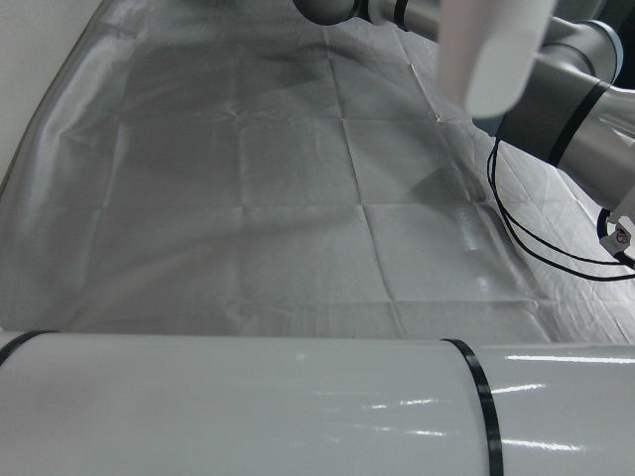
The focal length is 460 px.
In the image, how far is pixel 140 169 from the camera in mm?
669

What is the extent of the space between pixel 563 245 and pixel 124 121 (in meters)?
0.699

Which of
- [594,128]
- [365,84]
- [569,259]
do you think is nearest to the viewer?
[594,128]

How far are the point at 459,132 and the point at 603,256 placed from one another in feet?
1.053

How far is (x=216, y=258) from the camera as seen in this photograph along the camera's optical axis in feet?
1.933

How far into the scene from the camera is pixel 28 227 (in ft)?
1.852

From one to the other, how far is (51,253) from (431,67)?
31.64 inches

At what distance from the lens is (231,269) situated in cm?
58.1

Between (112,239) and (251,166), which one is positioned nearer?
(112,239)

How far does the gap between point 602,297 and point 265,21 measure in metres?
0.863

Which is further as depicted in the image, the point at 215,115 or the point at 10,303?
the point at 215,115

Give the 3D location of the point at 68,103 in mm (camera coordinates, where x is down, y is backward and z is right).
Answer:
(-209, -711, -389)

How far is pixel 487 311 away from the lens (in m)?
0.584

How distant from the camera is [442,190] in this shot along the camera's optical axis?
0.728m

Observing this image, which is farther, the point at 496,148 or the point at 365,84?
the point at 365,84

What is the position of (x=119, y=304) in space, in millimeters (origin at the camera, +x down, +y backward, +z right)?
(77, -527, -230)

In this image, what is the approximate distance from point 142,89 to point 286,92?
0.827 feet

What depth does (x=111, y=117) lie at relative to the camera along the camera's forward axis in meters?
0.725

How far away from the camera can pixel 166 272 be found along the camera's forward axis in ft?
1.859

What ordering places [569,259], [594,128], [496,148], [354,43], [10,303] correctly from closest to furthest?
1. [10,303]
2. [594,128]
3. [569,259]
4. [496,148]
5. [354,43]

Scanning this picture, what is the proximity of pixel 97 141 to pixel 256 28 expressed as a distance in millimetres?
487

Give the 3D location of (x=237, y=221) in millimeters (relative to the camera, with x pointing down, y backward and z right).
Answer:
(-22, -634, -113)

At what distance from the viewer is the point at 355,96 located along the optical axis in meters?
0.872
